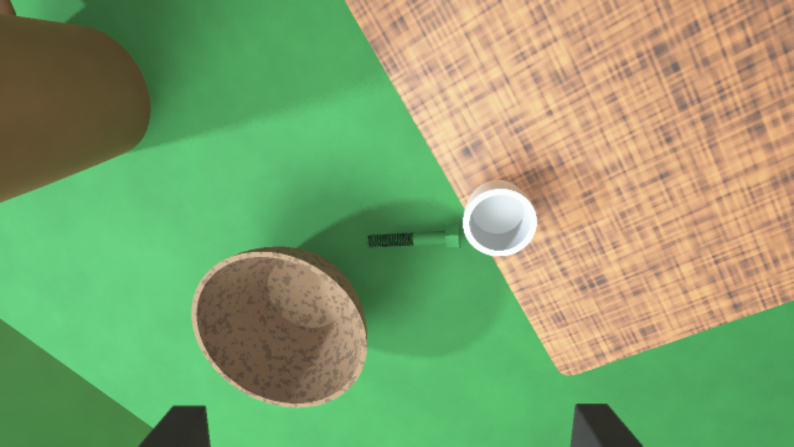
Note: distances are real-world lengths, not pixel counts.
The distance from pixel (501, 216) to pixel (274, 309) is 15.7cm.
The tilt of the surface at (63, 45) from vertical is 4°.
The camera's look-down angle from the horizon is 67°.
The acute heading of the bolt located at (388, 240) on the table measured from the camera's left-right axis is 7°.
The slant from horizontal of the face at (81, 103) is 87°.
